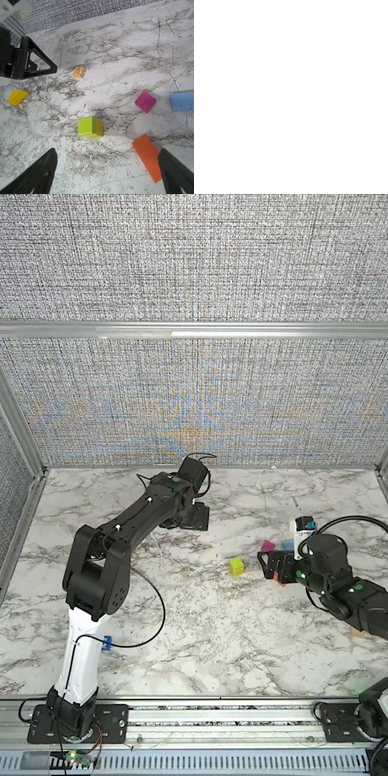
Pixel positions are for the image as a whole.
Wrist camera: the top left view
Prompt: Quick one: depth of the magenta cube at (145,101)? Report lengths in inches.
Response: 8.3 inches

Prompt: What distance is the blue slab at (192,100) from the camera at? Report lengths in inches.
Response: 7.2 inches

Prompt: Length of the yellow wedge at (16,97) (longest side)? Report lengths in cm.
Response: 6.0 centimeters

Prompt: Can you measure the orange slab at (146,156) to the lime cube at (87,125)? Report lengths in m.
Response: 0.110 meters

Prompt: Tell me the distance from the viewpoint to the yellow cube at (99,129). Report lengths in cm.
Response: 22.1 centimeters

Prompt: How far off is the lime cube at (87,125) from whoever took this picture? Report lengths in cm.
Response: 19.9 centimeters

